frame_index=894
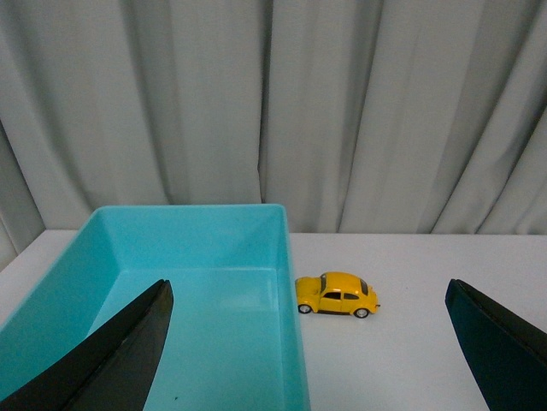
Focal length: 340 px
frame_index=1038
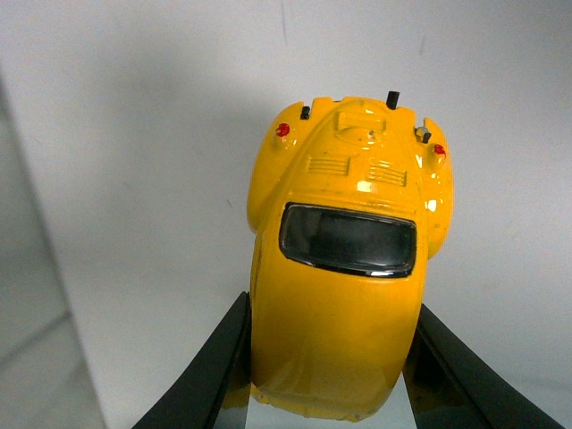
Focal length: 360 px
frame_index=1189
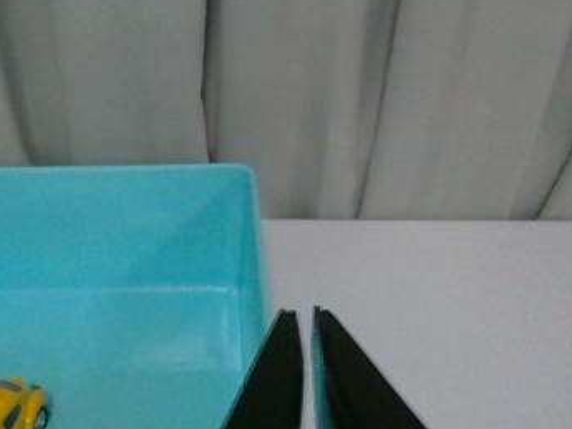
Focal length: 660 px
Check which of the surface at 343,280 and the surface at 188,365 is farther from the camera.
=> the surface at 343,280
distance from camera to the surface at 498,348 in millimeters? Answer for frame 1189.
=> about 468 millimeters
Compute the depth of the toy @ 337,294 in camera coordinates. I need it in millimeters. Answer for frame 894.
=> about 404 millimeters
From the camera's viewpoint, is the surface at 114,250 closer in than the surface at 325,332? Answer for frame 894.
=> no
